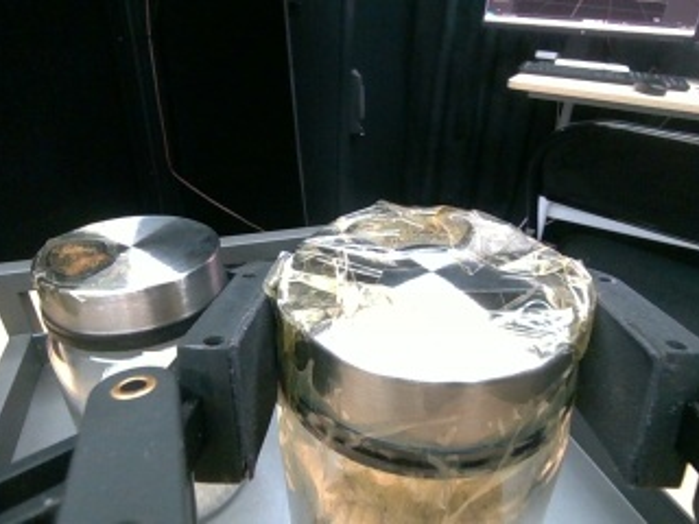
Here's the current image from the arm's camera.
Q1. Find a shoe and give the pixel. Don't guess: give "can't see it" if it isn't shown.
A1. can't see it

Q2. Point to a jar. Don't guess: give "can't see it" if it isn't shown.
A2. 431,361

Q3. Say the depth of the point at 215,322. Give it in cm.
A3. 7.7 cm.

